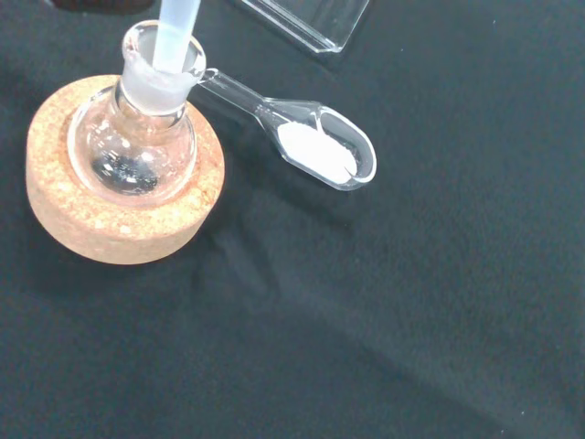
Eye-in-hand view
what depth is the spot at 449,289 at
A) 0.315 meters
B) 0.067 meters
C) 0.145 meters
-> A
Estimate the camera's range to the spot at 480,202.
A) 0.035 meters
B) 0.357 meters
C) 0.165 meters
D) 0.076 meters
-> B
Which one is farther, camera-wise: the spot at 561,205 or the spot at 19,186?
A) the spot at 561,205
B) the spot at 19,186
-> A
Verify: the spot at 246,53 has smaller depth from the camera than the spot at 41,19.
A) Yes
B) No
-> B
